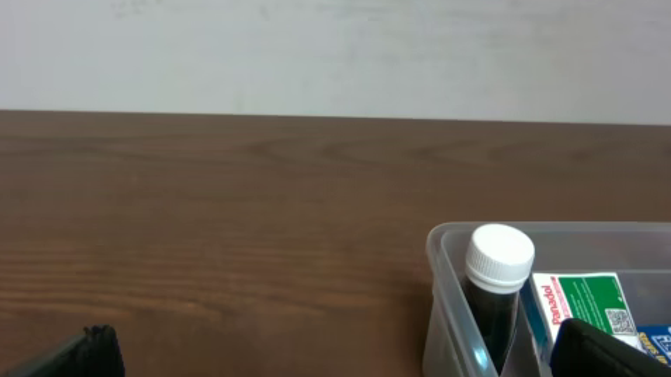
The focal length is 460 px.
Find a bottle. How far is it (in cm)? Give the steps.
Pixel: (501, 248)
Endpoints: (463, 289), (517, 303)
Size in pixels = √((517 − 463)² + (303 − 289)²) = 56 px
Physical size ≈ 2.6 cm
Distance = focal length × physical size ÷ size in pixels = 460 × 2.6 ÷ 56 = 21.4 cm
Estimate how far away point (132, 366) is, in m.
0.280
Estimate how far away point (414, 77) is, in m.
0.594
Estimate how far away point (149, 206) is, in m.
0.426
